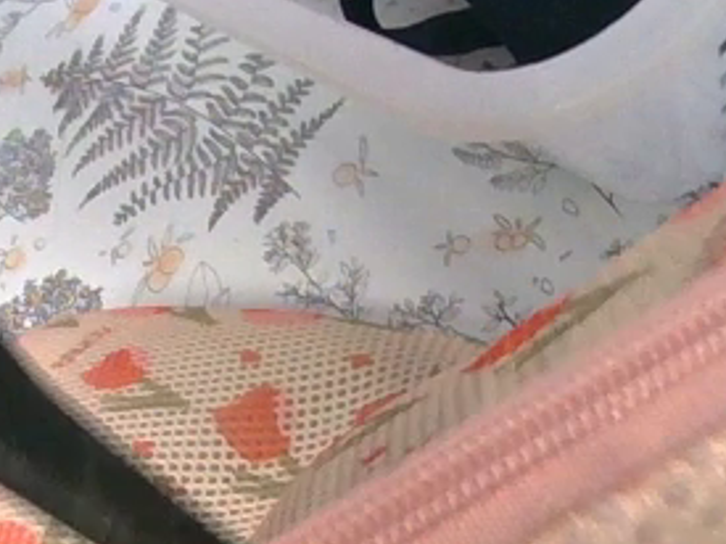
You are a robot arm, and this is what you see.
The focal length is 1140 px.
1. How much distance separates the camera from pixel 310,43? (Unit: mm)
246 mm
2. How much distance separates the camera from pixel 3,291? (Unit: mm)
426 mm
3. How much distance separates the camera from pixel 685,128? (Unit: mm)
267 mm
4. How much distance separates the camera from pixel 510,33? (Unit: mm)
326 mm
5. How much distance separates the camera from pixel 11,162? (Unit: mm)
462 mm
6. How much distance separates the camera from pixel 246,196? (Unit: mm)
389 mm
